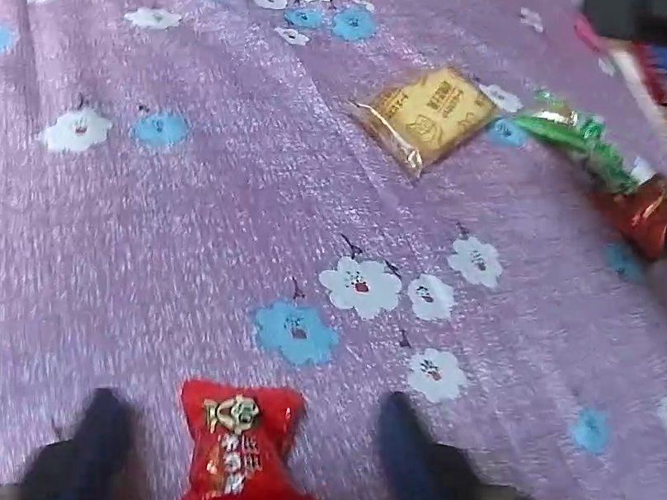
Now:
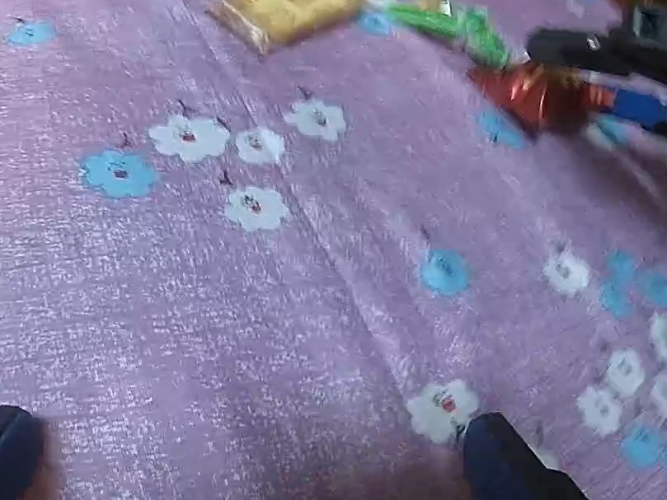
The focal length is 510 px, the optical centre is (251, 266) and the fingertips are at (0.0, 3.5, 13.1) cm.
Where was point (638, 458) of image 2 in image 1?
out of view
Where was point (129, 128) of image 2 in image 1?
[297, 271]
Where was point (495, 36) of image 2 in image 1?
[612, 148]
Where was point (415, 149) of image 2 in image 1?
[559, 292]
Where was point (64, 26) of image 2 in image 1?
[196, 121]
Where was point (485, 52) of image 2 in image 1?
[607, 170]
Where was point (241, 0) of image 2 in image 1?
[386, 106]
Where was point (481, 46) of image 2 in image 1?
[604, 163]
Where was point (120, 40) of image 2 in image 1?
[264, 147]
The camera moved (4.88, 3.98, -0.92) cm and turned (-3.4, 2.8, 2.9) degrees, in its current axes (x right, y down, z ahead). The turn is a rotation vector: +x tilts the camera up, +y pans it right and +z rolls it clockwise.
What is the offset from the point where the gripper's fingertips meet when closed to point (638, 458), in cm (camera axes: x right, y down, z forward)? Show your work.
Match in image 1: out of view, so can't triangulate
Estimated depth ~ 13.1 cm
Right of the camera ~ 13.6 cm
Down from the camera ~ 6.8 cm
From the fingertips = (right, down, depth) - fingertips = (13.6, 6.8, 13.1) - (0.0, 3.5, 13.1) = (13.6, 3.3, 0.0) cm
Would the fingertips close on that exact spot? no
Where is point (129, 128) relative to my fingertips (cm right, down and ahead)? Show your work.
Match in image 1: (297, 271)
Lens distortion: small
Without the rotation = (297, 271) rotated by (3.4, -2.8, -2.9) degrees = (271, 239)
Disparity in x = 271 - 129 = 142 px
Pixels from centre = 271 - 251 = 20 px
Depth = (focal length * move right - pixels from centre * move ahead) / disparity = (510 * 4.88 - 20 * (-0.92)) / 142 = (2488.8 - (-18.4)) / 142 = 2507.2 / 142 = 17.7 cm
Right of the camera ~ -4.4 cm
Down from the camera ~ -5.0 cm
From the fingertips = (right, down, depth) - fingertips = (-4.4, -5.0, 17.7) - (0.0, 3.5, 13.1) = (-4.4, -8.5, 4.6) cm
Would the fingertips close on that exact spot? no
